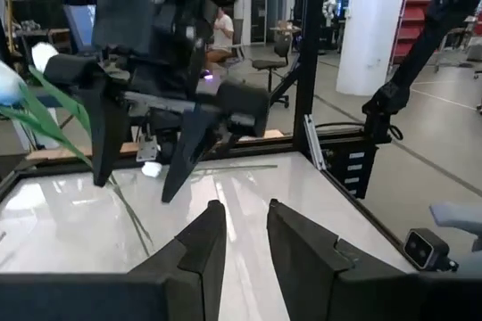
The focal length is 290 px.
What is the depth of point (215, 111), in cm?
20.9
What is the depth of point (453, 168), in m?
2.503
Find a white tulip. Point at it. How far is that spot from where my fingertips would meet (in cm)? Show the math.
Where the fingertips would meet: at (248, 213), depth ≈ 11.0 cm
White tulip: at (44, 50), depth ≈ 36.7 cm
Forward = object depth − fingertip depth = 36.7 − 11.0 = 25.7 cm
Right of the fingertips ≈ -23.8 cm
Down from the fingertips ≈ -16.4 cm
Total distance = √(forward² + right² + down²) = √(25.7² + (-23.8)² + (-16.4)²) = 38.7 cm
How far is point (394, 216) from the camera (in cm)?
194.5
